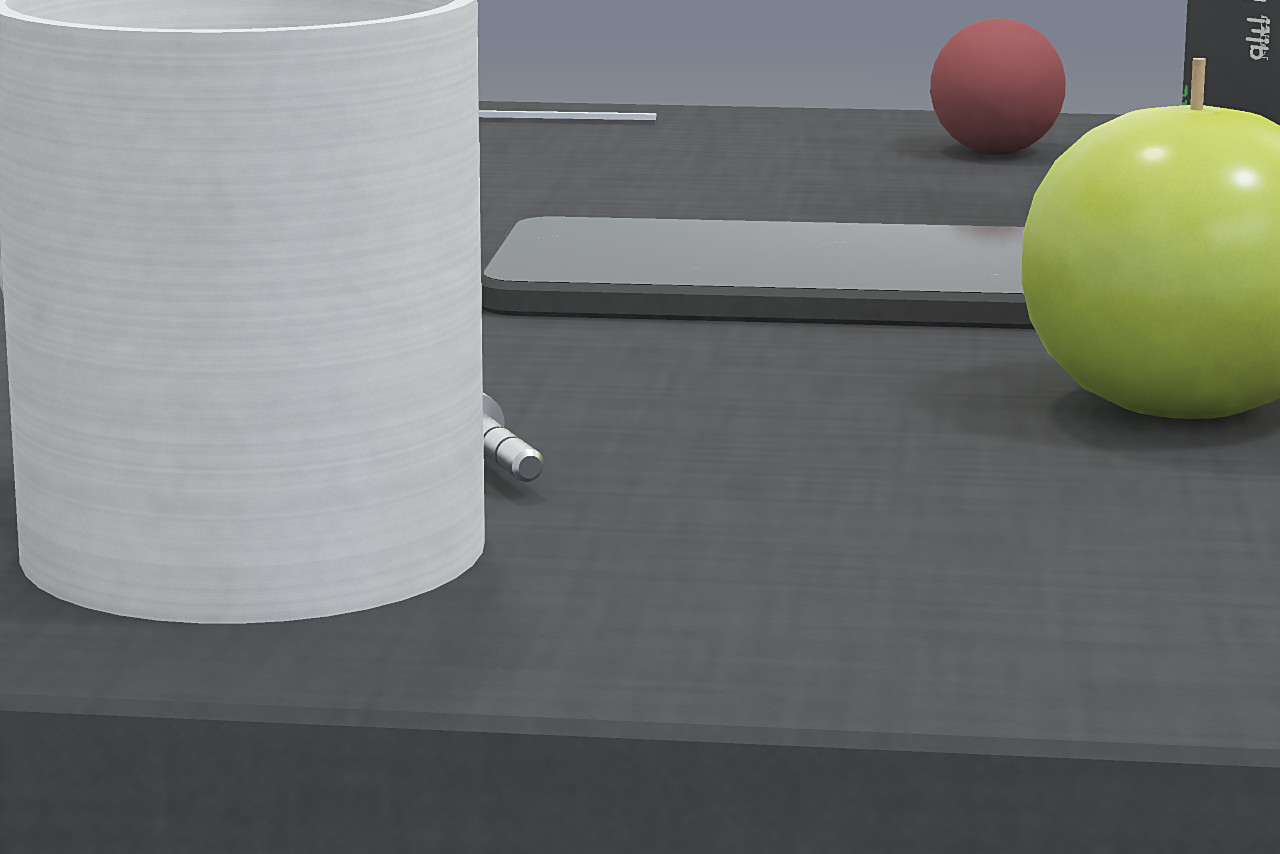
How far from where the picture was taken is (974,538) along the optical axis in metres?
0.53

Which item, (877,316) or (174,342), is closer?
(174,342)

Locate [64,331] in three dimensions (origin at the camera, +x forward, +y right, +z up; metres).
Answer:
(0.480, -0.093, 0.015)

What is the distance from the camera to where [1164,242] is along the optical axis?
570mm

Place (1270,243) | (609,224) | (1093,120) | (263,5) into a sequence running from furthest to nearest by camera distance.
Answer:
(1093,120) → (609,224) → (1270,243) → (263,5)

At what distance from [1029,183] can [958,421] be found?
24.9 centimetres

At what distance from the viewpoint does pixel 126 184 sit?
0.47 meters

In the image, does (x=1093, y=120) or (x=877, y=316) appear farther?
(x=1093, y=120)

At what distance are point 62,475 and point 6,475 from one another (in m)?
0.08

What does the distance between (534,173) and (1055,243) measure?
0.951 ft

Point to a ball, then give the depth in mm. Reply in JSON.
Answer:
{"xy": [998, 86], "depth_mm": 855}

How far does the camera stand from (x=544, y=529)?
0.53m

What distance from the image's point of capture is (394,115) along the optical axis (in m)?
0.47

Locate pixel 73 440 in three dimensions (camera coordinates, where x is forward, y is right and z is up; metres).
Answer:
(0.485, -0.093, -0.002)

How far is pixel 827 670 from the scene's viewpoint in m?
0.46

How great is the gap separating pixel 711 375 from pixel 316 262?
17.8 centimetres

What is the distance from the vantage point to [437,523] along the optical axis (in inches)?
19.66

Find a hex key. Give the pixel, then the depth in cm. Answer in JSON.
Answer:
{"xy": [568, 117], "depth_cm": 92.6}

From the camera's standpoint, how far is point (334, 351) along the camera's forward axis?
0.48 meters
